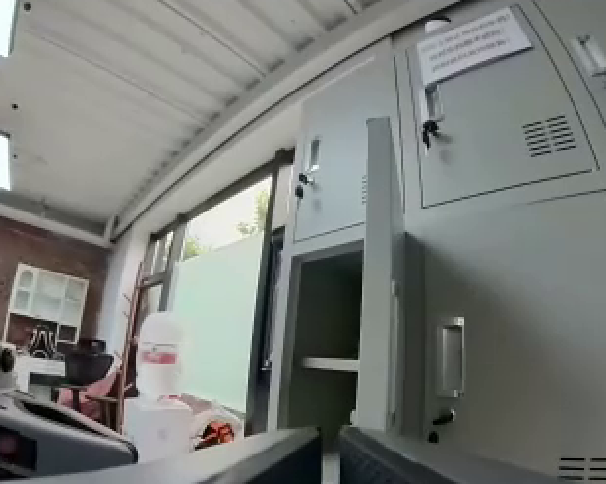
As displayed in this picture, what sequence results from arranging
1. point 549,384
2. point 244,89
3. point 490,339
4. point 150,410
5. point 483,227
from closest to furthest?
point 549,384 < point 490,339 < point 483,227 < point 150,410 < point 244,89

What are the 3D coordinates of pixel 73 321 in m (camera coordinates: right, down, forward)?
(-3.252, 1.018, 3.538)

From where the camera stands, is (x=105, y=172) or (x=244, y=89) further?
(x=105, y=172)

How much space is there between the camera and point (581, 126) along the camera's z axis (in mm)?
308

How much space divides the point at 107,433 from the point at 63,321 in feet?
15.308

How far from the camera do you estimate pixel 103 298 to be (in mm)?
3858

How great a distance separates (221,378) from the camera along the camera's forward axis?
6.337ft

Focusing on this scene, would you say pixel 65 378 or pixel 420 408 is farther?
pixel 65 378

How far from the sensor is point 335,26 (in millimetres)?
1553

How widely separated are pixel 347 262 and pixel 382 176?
0.432 meters

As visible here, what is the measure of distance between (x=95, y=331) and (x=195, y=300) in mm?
2495

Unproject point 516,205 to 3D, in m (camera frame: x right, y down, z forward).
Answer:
(0.285, -0.057, 0.347)

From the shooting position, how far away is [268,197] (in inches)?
80.82

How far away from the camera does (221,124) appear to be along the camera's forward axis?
215.9cm

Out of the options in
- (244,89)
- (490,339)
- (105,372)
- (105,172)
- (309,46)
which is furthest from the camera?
(105,172)

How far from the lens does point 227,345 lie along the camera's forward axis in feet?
6.527

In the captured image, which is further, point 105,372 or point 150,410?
point 105,372

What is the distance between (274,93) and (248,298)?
52.73 inches

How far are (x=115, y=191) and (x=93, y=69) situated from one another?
191.1 cm

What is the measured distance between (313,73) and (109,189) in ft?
9.826

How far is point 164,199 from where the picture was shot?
301.2cm

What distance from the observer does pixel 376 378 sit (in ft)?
0.571

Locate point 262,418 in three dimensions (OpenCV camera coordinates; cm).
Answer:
(-24.2, 99.1, 149.7)
